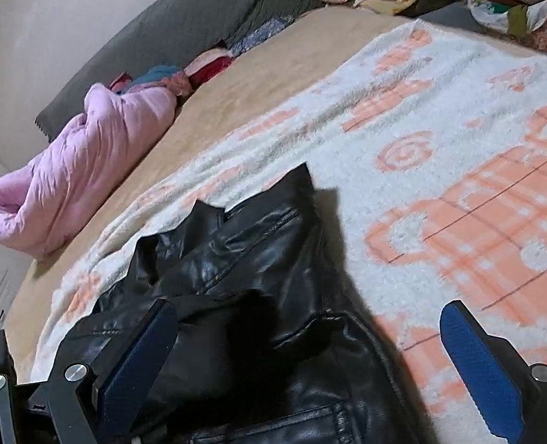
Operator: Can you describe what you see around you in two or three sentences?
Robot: A crumpled, shiny black item that looks like a leather garment lies on a pale sheet with a faded orange print. Puffy pink fabric sits off to the left, with a plain tan surface and some darker fabrics further back.
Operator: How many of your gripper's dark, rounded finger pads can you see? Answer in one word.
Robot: Two
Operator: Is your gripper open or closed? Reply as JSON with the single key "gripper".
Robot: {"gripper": "open"}
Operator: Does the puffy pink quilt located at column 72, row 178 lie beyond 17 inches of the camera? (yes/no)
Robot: yes
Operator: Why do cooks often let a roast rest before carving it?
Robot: Resting helps the meat hold on to more of its juices when it is cut.
